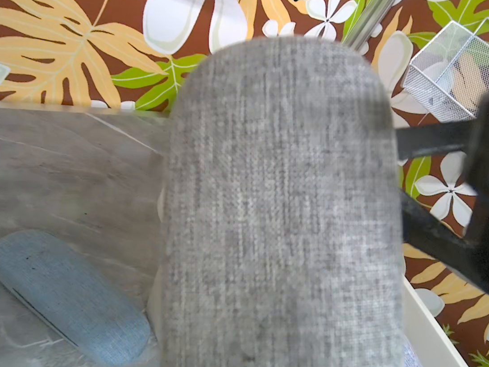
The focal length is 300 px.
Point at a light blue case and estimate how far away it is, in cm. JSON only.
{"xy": [49, 277], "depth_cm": 27.8}
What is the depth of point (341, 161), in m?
0.066
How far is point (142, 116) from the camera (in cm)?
51.1
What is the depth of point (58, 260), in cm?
29.2
